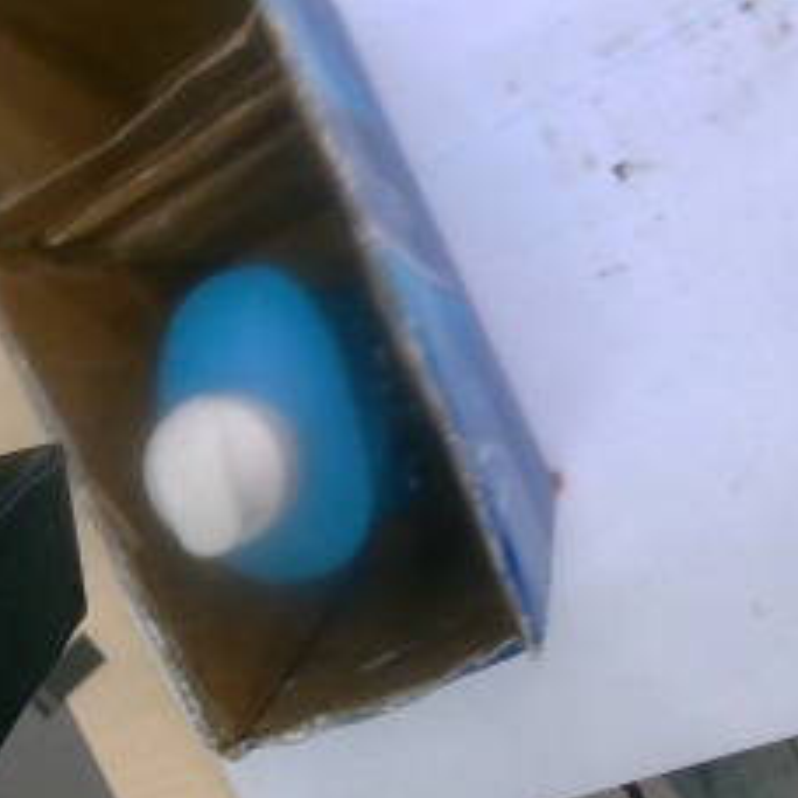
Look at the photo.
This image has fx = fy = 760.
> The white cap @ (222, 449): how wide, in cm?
3.1
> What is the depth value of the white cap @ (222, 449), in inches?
6.2
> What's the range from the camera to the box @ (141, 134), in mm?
198
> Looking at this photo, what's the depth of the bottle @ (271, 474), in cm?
16.3
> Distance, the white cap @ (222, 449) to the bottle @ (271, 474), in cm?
1.2
